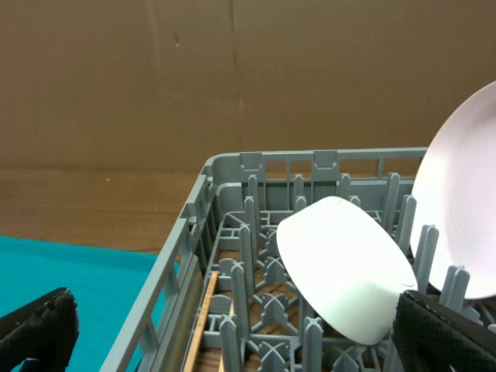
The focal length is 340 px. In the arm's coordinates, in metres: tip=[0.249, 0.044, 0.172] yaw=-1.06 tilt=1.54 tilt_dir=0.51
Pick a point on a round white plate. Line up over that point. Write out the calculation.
Round white plate: pixel (491, 182)
Going straight down, the gripper lands: below the image
Offset right in the image ≈ 0.212 m
Offset up in the image ≈ 0.184 m
Image right, in the arm's axes = (cos(yaw), sin(yaw)) = (cos(-1.06), sin(-1.06)) = (0.489, -0.872)
Image up, in the arm's axes = (-sin(yaw), cos(yaw)) = (0.872, 0.489)
Move = offset right × image right + offset up × image up = 0.212 × (0.489, -0.872) + 0.184 × (0.872, 0.489) = (0.264, -0.095) m
Target = tip + move = (0.249, 0.044) + (0.264, -0.095) = (0.513, -0.051) m
Distance to move = √(0.264² + (-0.095)²) = 0.281 m
Lined up before the move (within 0.02 m)? 0.281 ≥ 0.02, so no
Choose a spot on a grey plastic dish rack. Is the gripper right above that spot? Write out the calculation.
Grey plastic dish rack: pixel (236, 205)
Going straight down, the gripper lands: below the image
Offset right in the image ≈ -0.011 m
Offset up in the image ≈ 0.330 m
Image right, in the arm's axes = (cos(yaw), sin(yaw)) = (cos(-1.06), sin(-1.06)) = (0.489, -0.872)
Image up, in the arm's axes = (-sin(yaw), cos(yaw)) = (0.872, 0.489)
Move = offset right × image right + offset up × image up = -0.011 × (0.489, -0.872) + 0.330 × (0.872, 0.489) = (0.282, 0.171) m
Target = tip + move = (0.249, 0.044) + (0.282, 0.171) = (0.531, 0.215) m
Distance to move = √(0.282² + 0.171²) = 0.330 m
Lined up (within 0.02 m)? 0.330 ≥ 0.02, so no
